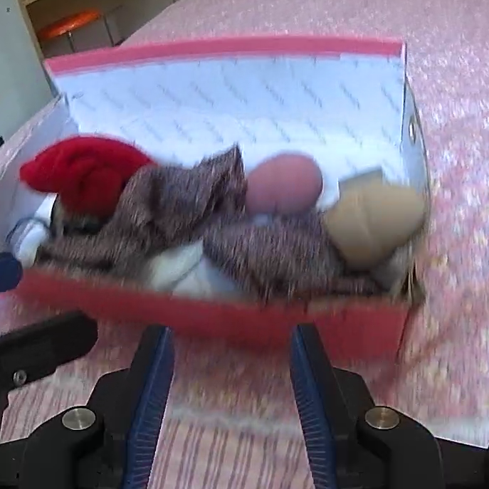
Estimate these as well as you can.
Q: Trimming the image from the bottom edge upward, which of the pink shoebox or the pink sock ball at (284,183) stays visible longer?
A: the pink sock ball
Q: A lid slides in horizontally and hides the pink shoebox only after hiding the beige sock ball at (373,219). From which side of the image does it enter: right or left?
A: right
Q: Project the centers of the pink sock ball at (284,183) and the beige sock ball at (373,219) onto the image's horizontal axis. Which end of the resulting interval, right or left, comes from the beige sock ball at (373,219)?
A: right
